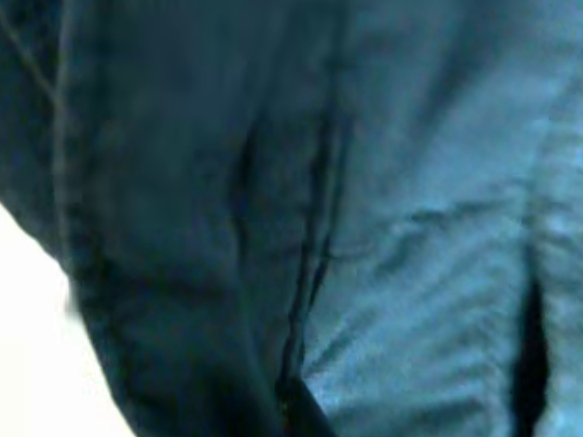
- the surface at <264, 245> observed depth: 125 mm
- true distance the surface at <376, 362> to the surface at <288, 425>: 93 mm
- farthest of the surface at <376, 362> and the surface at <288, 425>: the surface at <376, 362>
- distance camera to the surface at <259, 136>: 117 mm
